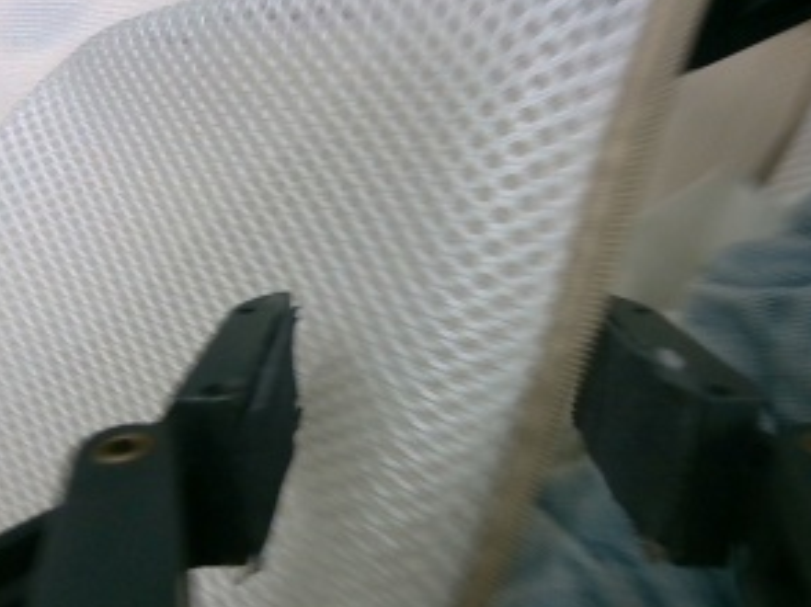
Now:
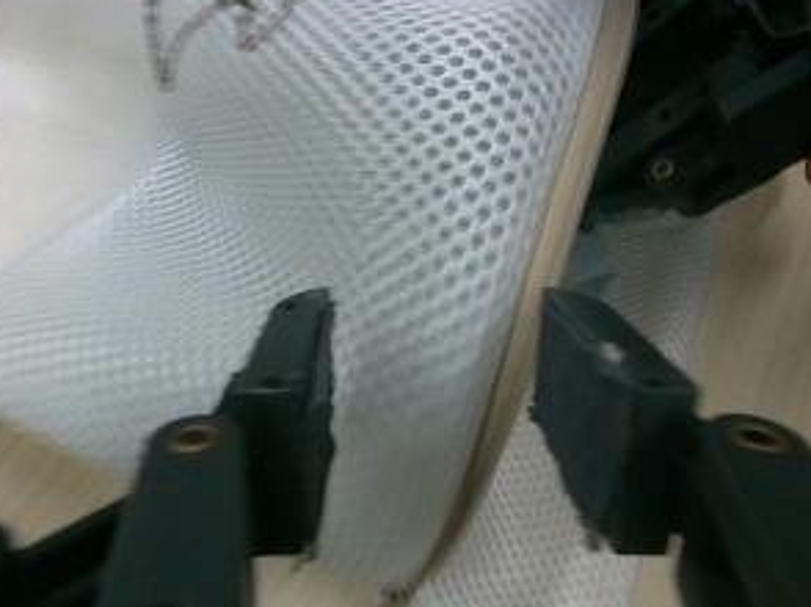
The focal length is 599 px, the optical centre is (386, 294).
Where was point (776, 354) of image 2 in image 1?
hidden
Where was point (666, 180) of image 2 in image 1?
moved
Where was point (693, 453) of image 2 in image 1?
on the gripper
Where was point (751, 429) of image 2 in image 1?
on the gripper
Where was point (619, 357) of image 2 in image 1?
on the gripper
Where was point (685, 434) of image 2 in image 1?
on the gripper
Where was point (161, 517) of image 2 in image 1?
on the gripper
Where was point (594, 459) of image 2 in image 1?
on the gripper
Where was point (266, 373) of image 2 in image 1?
on the gripper
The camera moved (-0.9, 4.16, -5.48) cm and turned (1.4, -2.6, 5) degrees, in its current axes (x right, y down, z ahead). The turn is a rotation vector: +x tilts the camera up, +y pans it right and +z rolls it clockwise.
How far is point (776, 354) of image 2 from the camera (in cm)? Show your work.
Same point in image 1: hidden, so can't triangulate
Depth ≈ 22.6 cm
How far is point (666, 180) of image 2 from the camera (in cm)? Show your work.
Same point in image 1: it moved, so can't triangulate
Depth ≈ 17.2 cm
